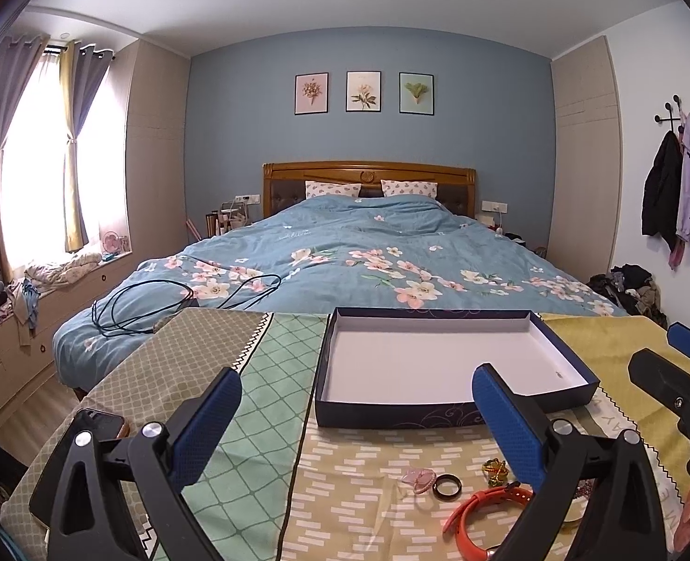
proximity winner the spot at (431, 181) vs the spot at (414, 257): the spot at (414, 257)
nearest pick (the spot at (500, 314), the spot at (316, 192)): the spot at (500, 314)
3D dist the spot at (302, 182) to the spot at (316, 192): 0.2 meters
